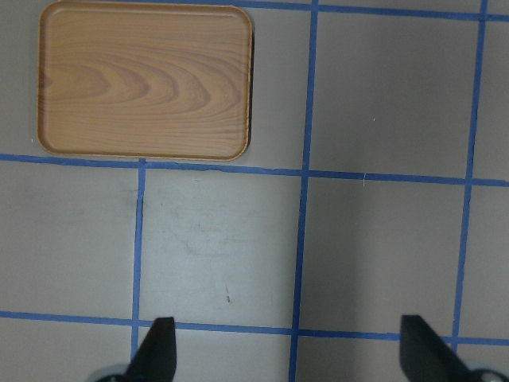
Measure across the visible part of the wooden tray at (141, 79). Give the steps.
True size ≈ 30.8 cm
Opposite edges: (39, 76), (250, 84)
Size in pixels = √((250 − 39)² + (84 − 76)²) = 211 px
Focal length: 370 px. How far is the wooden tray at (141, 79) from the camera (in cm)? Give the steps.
Depth = focal length × true size ÷ size in pixels = 370 × 30.8 ÷ 211 = 54.0 cm
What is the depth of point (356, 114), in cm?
53.7
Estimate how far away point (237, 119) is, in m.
0.537
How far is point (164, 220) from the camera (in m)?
0.545
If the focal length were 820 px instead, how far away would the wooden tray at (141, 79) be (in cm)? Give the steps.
Depth = focal length × true size ÷ size in pixels = 820 × 30.8 ÷ 211 = 119.7 cm
